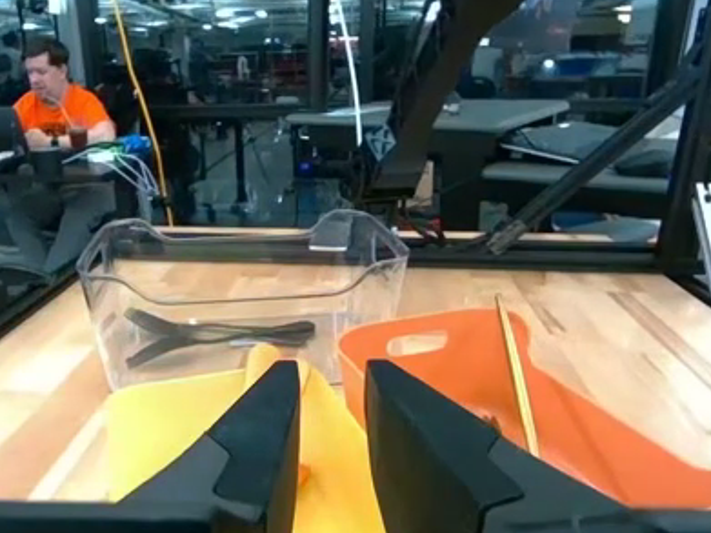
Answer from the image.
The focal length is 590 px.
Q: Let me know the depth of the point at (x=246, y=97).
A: 340.5cm
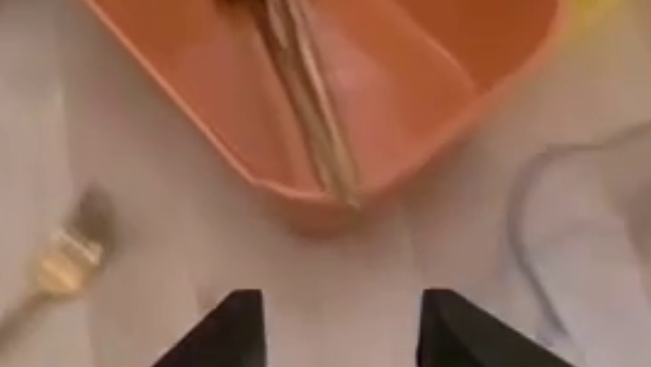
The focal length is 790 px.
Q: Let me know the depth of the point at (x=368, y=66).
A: 37.4cm
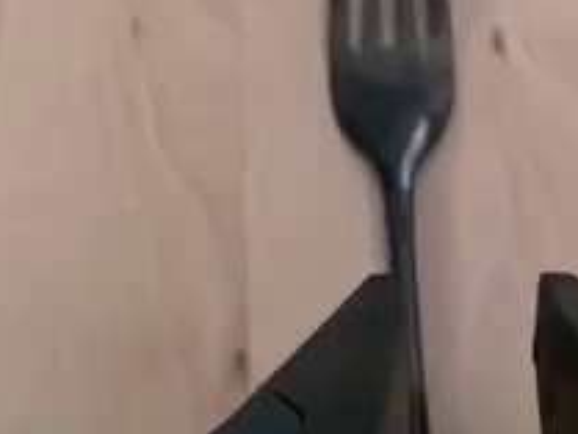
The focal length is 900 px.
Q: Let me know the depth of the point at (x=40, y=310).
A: 16.1cm
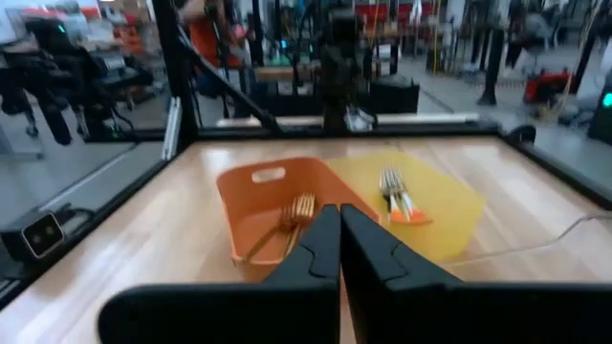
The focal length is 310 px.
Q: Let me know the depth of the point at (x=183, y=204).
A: 47.6cm
